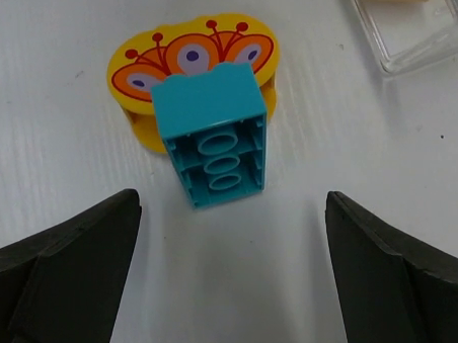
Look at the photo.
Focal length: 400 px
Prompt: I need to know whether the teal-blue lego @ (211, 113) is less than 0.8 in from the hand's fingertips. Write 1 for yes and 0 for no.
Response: 0

